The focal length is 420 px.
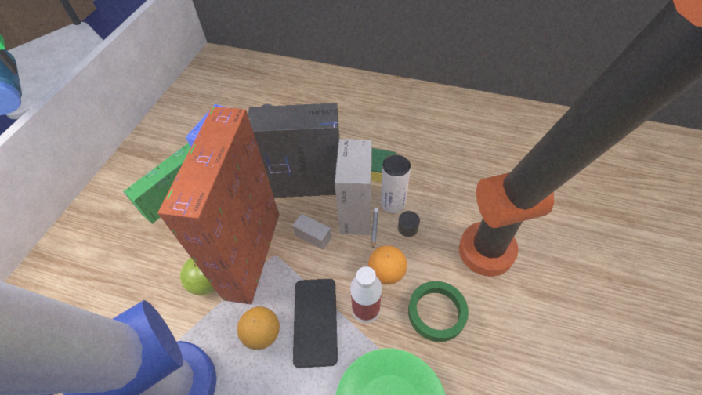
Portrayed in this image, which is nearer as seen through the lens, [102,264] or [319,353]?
[319,353]

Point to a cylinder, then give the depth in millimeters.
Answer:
[408,223], 818 millimeters

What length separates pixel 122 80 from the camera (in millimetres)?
973

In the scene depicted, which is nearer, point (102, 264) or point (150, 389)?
point (150, 389)

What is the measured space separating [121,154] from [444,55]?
823mm

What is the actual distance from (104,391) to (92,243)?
0.465 meters

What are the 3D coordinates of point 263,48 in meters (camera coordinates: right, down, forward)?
(-0.252, -0.429, 1.199)

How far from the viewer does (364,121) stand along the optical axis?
103.3 cm

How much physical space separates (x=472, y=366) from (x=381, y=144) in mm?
519

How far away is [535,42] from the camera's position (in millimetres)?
938

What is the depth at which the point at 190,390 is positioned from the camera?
0.652 meters

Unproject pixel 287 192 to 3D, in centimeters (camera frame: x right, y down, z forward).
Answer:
(-13.5, -1.1, 89.1)

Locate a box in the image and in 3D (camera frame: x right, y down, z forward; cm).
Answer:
[353, 186], at (0.5, -1.9, 71.1)

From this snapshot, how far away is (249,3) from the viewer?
1.090 metres

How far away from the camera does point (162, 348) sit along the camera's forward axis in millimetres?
508

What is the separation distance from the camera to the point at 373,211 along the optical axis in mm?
879

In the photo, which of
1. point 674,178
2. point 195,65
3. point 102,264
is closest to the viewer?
point 102,264

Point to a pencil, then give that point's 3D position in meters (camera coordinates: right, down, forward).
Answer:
(374, 226), at (0.049, 0.060, 0.845)

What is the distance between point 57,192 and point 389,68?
0.834 m

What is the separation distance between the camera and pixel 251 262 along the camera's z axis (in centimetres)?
74.1
